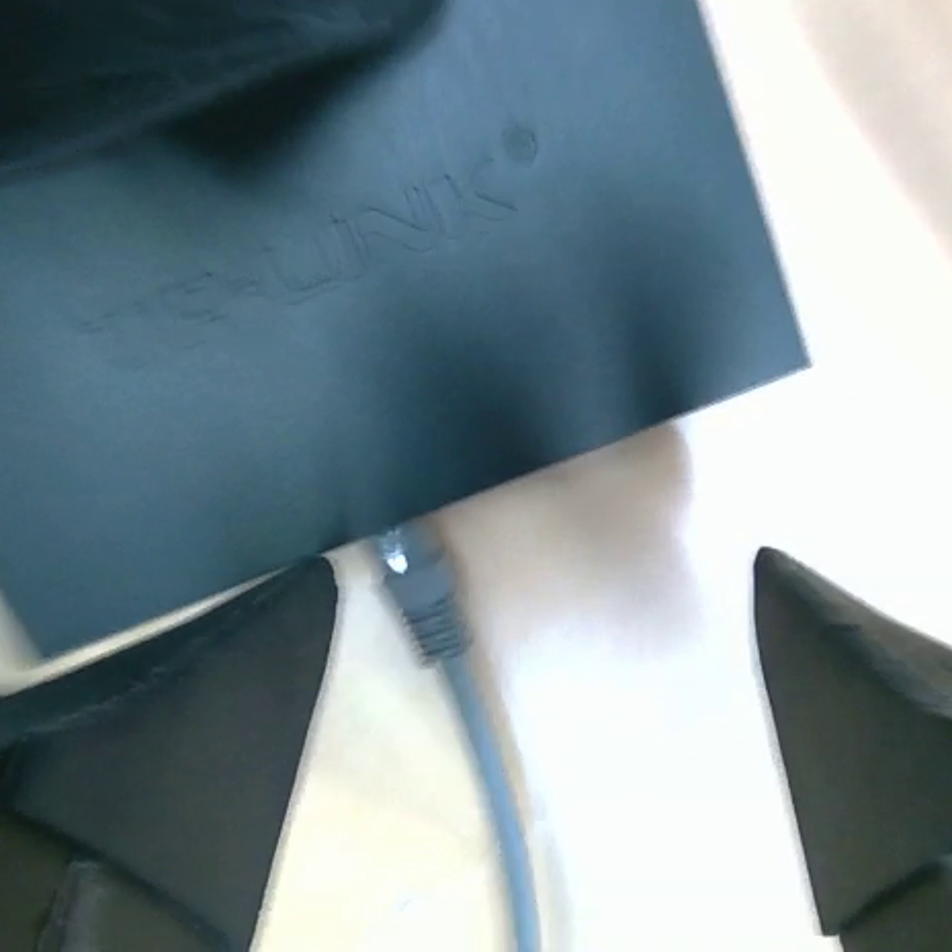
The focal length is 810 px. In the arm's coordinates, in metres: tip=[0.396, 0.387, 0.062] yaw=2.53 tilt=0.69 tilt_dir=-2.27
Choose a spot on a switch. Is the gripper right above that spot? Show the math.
Switch: at (363, 236)
Going straight down, the gripper lands at: (537, 528)
Offset right in the picture ≈ -0.028 m
Offset up in the picture ≈ 0.060 m
Picture right, in the arm's axes = (cos(yaw), sin(yaw)) = (cos(2.53), sin(2.53)) = (-0.819, 0.574)
Picture up, in the arm's axes = (-sin(yaw), cos(yaw)) = (-0.574, -0.819)
Move = offset right × picture right + offset up × picture up = -0.028 × (-0.819, 0.574) + 0.060 × (-0.574, -0.819) = (-0.012, -0.065) m
New position = tip + move = (0.396, 0.387) + (-0.012, -0.065) = (0.384, 0.322) m
Length of the move = √((-0.012)² + (-0.065)²) = 0.066 m
Lined up (within 0.02 m)? 0.066 ≥ 0.02, so no
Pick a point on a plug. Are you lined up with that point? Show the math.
Plug: at (410, 578)
Going straight down, the gripper lands at: (537, 528)
Offset right in the picture ≈ -0.028 m
Offset up in the picture ≈ -0.009 m
Picture right, in the arm's axes = (cos(yaw), sin(yaw)) = (cos(2.53), sin(2.53)) = (-0.819, 0.574)
Picture up, in the arm's axes = (-sin(yaw), cos(yaw)) = (-0.574, -0.819)
Move = offset right × picture right + offset up × picture up = -0.028 × (-0.819, 0.574) + (-0.009) × (-0.574, -0.819) = (0.028, -0.009) m
New position = tip + move = (0.396, 0.387) + (0.028, -0.009) = (0.424, 0.378) m
Length of the move = √(0.028² + (-0.009)²) = 0.029 m
Lined up (within 0.02 m)? 0.029 ≥ 0.02, so no
